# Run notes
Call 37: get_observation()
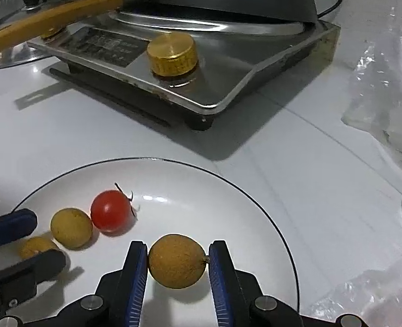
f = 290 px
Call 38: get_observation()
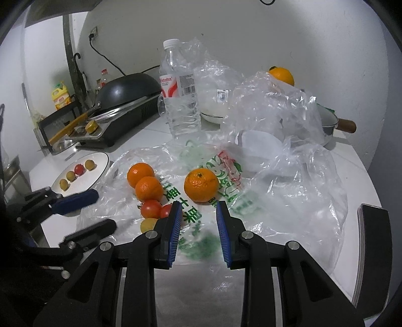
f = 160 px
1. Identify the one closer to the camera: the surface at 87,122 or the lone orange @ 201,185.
The lone orange @ 201,185
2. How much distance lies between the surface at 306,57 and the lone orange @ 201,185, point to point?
Approximately 567 mm
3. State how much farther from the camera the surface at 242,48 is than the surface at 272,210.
Approximately 267 mm
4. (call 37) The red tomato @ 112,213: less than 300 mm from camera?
Yes
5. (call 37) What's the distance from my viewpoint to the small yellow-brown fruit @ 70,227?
Approximately 152 mm
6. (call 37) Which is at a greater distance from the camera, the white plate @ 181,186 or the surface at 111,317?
The white plate @ 181,186
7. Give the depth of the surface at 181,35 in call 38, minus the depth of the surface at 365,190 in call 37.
235 mm
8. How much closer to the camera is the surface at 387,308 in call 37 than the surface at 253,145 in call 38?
54 mm
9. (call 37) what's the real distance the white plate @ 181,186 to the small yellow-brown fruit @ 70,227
Approximately 78 mm
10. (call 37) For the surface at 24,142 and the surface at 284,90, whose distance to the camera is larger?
The surface at 284,90
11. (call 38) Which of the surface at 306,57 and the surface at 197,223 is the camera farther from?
The surface at 306,57
